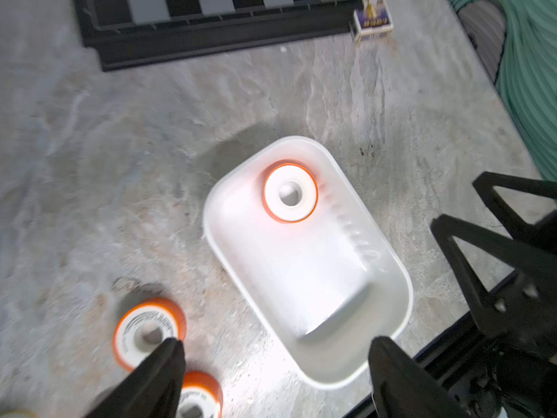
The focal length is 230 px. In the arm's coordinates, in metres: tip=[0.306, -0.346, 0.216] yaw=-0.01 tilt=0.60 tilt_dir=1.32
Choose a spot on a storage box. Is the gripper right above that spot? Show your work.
Storage box: at (308, 274)
Going straight down, the gripper lands at: (250, 273)
Error right in the image ≈ 0.077 m
Error up in the image ≈ -0.003 m
Image right, in the arm's axes = (cos(yaw), sin(yaw)) = (cos(-0.01), sin(-0.01)) = (1.000, -0.010)
Image up, in the arm's axes = (-sin(yaw), cos(yaw)) = (0.010, 1.000)
Move = error right × image right + error up × image up = 0.077 × (1.000, -0.010) + (-0.003) × (0.010, 1.000) = (0.077, -0.004) m
Goal = tip + move = (0.306, -0.346) + (0.077, -0.004) = (0.383, -0.350) m
Distance to move = √(0.077² + (-0.004)²) = 0.077 m
Lined up (within 0.02 m)? 0.077 ≥ 0.02, so no
